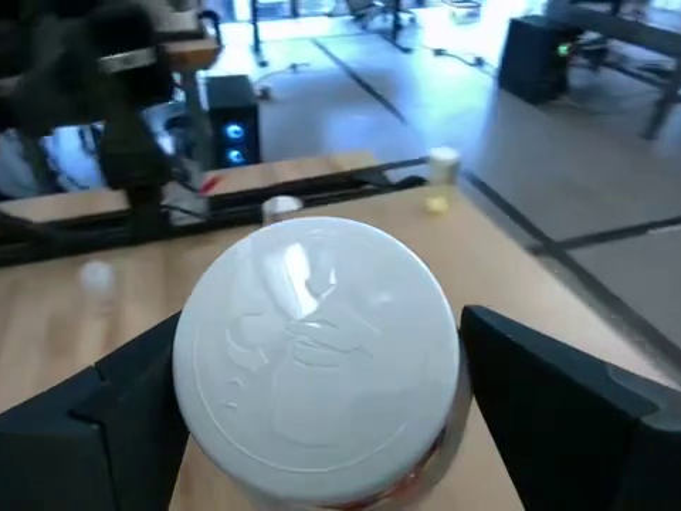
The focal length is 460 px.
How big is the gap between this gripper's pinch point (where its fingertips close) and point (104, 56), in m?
0.267

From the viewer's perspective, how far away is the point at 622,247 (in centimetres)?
201.2

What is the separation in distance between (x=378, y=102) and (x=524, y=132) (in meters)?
0.951

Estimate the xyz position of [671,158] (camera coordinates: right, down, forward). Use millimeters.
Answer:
(1797, -530, 2634)

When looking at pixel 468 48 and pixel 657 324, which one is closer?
pixel 657 324

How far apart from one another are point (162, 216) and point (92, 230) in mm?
109

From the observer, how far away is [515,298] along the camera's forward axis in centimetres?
37.1

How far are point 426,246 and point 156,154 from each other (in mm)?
365

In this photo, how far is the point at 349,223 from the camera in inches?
3.56

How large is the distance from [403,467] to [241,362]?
0.031 metres

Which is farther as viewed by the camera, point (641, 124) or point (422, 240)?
point (641, 124)

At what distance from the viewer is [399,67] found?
3.771m

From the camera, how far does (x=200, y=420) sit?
0.247 feet

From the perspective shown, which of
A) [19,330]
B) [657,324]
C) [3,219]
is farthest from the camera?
[657,324]

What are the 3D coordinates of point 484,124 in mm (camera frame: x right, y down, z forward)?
(892, -819, 2940)

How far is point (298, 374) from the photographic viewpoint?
0.078 m

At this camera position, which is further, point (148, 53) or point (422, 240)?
point (422, 240)

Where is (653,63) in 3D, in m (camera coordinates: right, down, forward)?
(2.071, -1.277, 3.197)

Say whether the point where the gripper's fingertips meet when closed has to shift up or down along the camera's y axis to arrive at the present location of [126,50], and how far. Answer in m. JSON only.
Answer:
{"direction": "up", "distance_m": 0.151}

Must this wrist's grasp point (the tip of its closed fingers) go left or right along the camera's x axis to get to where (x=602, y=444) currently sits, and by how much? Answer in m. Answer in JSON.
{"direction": "right", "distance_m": 0.037}

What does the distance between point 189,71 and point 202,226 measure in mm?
1043

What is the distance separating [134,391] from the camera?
65mm

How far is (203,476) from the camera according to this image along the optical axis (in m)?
0.394

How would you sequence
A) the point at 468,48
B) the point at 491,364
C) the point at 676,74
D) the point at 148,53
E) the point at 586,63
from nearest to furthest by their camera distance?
the point at 491,364 → the point at 148,53 → the point at 676,74 → the point at 586,63 → the point at 468,48

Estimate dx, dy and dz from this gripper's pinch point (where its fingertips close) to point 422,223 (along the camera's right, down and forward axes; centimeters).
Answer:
(7.5, -4.8, 33.7)

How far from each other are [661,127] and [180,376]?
3548 mm

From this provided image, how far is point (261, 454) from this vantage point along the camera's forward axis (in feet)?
0.239
